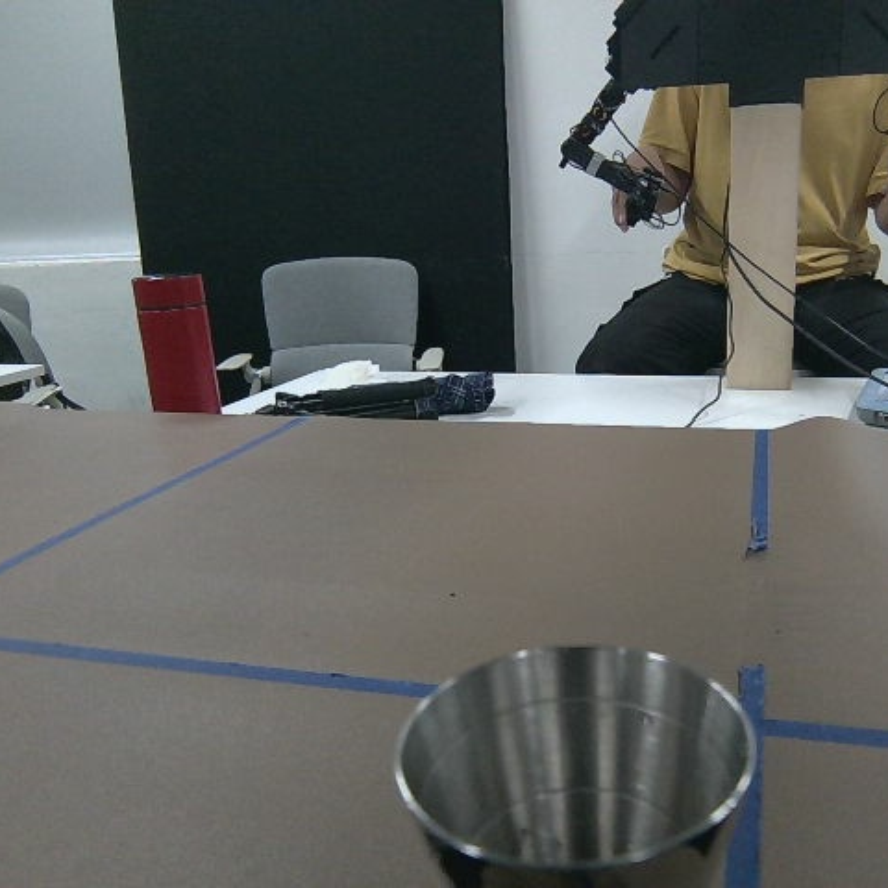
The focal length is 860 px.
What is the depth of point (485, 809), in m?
0.160
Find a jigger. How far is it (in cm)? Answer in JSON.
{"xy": [559, 766], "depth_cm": 16.5}
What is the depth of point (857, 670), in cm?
34.4
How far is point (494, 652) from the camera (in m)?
0.369
